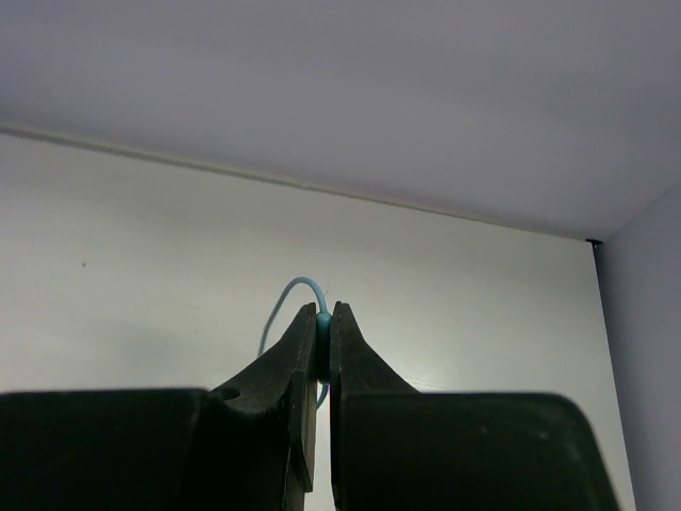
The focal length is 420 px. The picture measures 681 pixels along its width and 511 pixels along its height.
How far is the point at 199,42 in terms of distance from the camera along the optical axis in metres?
0.531

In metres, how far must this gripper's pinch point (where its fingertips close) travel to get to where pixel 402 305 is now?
0.507

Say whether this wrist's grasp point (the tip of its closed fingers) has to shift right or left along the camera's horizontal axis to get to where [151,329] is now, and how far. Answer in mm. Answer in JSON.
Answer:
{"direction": "left", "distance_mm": 261}

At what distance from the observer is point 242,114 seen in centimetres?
62.8

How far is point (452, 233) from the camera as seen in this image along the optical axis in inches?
28.37

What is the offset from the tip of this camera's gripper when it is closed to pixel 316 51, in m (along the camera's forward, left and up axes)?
(0.368, 0.027, 0.275)

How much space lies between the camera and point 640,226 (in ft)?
2.146

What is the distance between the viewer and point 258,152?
0.695 m

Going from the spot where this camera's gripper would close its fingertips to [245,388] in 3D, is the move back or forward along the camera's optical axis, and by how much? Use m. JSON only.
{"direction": "back", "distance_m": 0.072}

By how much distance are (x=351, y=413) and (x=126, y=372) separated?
0.609m

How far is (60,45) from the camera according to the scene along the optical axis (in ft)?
1.862

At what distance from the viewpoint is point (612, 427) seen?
589mm

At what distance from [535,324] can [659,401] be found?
0.179 m

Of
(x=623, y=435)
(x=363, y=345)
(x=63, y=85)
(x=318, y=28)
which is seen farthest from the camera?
(x=63, y=85)

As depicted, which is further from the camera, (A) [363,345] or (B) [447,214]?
(B) [447,214]

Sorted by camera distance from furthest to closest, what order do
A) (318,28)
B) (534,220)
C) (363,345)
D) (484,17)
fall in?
(534,220) > (318,28) > (484,17) > (363,345)

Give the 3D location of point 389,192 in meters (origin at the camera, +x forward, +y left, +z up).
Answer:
(0.729, -0.082, 0.115)

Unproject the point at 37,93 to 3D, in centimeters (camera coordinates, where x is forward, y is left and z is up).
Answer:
(65.3, 47.9, 26.0)

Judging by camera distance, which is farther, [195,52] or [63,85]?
[63,85]

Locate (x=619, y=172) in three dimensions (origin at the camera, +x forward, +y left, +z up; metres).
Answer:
(0.606, -0.404, 0.125)

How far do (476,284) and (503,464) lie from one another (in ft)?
2.223

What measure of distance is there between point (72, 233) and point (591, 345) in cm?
81.9

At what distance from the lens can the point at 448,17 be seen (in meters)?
0.456

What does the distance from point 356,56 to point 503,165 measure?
27.6 centimetres

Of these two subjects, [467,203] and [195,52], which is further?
[467,203]

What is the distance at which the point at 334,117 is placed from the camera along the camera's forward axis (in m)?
0.605

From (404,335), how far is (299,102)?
1.206 ft
